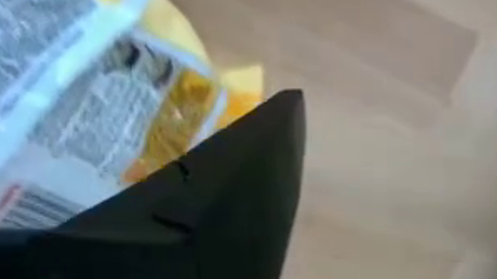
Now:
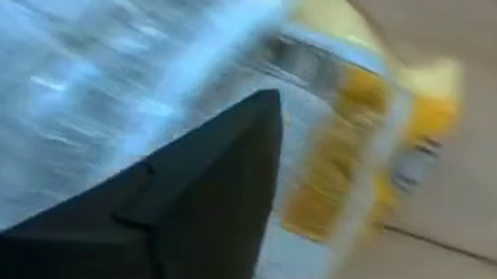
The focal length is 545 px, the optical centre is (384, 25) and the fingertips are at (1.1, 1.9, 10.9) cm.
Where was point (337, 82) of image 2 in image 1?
[173, 80]
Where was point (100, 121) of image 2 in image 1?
out of view
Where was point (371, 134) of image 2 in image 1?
[197, 120]
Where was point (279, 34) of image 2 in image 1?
[129, 39]
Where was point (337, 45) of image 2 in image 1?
[175, 50]
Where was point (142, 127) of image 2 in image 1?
[16, 112]
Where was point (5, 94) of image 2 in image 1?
out of view
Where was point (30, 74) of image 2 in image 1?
out of view
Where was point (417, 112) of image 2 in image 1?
[229, 104]
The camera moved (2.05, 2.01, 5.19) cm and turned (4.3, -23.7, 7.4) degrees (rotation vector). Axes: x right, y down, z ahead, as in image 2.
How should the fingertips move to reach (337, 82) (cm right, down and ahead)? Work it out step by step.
In image 1: (173, 80)
Lens distortion: small
Without the rotation = (173, 80) rotated by (-4.3, 23.7, -7.4) degrees = (417, 128)
Disparity in x = 417 - 337 = 80 px
Pixels from centre = 417 - 384 = 33 px
Depth = (focal length * move right - pixels from centre * move ahead) / disparity = (545 * 2.05 - 33 * 5.19) / 80 = (1117.25 - 171.27) / 80 = 945.98 / 80 = 11.8 cm
Right of the camera = (x - centre x) * depth / focal length = (337 - 384) * 11.8 / 545 = -1.0 cm
Down from the camera = (y - centre y) * depth / focal length = (82 - 25) * 11.8 / 545 = 1.2 cm
Offset = (right, down, depth) - fingertips = (-1.0, 1.2, 11.8) - (1.1, 1.9, 10.9) = (-2.1, -0.7, 0.9) cm
Would closing now pinch that exact spot? maybe
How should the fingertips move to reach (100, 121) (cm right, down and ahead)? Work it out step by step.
In image 1: out of view, so can't triangulate
Depth by eye: about 11.4 cm
Right of the camera = (x - centre x) * depth / focal length = (100 - 384) * 11.4 / 545 = -5.9 cm
Down from the camera = (y - centre y) * depth / focal length = (121 - 25) * 11.4 / 545 = 2.0 cm
Offset = (right, down, depth) - fingertips = (-5.9, 2.0, 11.4) - (1.1, 1.9, 10.9) = (-7.0, 0.1, 0.5) cm
Would closing now pinch that exact spot? no
